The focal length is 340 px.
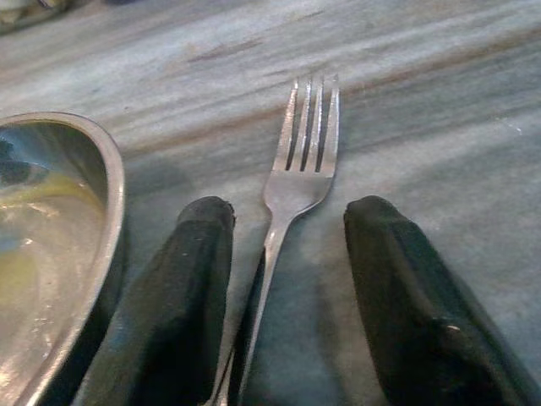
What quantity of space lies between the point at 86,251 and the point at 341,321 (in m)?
0.088

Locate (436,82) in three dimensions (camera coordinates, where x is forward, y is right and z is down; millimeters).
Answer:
(134, 65, -45)

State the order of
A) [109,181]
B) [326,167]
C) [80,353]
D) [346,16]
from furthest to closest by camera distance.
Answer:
[346,16]
[326,167]
[109,181]
[80,353]

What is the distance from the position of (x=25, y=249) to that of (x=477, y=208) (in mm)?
153

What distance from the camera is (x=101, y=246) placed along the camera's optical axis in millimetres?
80

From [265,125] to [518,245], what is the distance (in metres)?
0.096

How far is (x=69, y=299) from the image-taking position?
108 mm

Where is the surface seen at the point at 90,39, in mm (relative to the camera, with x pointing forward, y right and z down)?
(269, -144, -125)

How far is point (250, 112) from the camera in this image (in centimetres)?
15.1

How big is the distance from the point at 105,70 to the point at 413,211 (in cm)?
21.2

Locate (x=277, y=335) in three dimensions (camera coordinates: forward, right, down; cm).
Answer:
(8.8, 0.2, 3.5)

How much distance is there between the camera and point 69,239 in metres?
0.123

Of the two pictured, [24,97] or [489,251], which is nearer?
[489,251]

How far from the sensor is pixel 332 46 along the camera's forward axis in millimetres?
169

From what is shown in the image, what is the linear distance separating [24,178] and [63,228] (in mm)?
29

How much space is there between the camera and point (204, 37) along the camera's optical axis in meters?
0.215

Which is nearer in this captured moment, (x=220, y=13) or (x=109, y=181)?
(x=109, y=181)

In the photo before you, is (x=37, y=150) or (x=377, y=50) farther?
(x=377, y=50)

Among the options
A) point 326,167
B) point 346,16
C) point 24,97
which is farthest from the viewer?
point 24,97

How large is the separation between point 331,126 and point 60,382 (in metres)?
0.112

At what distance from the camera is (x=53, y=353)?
69 millimetres

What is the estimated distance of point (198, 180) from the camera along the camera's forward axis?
0.431 feet

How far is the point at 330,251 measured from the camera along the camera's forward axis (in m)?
0.099
